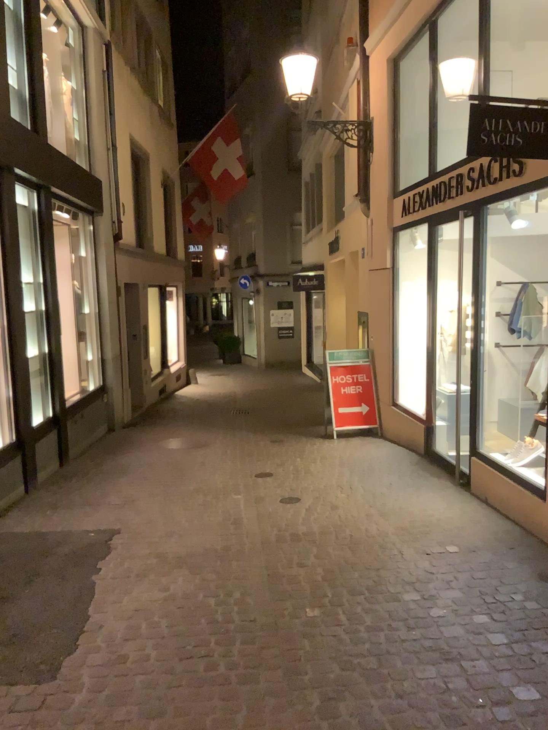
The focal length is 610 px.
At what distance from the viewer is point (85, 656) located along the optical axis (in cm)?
288

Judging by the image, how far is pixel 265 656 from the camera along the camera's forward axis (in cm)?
286

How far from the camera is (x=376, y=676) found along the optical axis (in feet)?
8.75

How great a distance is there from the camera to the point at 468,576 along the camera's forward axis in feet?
11.9

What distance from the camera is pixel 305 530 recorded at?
4.53m

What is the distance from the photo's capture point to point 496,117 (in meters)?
3.50

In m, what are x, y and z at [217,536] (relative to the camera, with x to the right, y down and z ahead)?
(-0.41, 1.31, 4.44)

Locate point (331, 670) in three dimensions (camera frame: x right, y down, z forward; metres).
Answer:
(0.26, 1.40, 2.73)

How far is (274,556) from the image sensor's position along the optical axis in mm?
4059

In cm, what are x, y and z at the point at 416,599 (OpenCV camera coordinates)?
(79, 134, 336)

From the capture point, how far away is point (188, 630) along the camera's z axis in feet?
10.2

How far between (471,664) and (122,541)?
254cm

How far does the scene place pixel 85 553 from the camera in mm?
4160

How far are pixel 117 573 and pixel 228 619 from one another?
0.96 metres
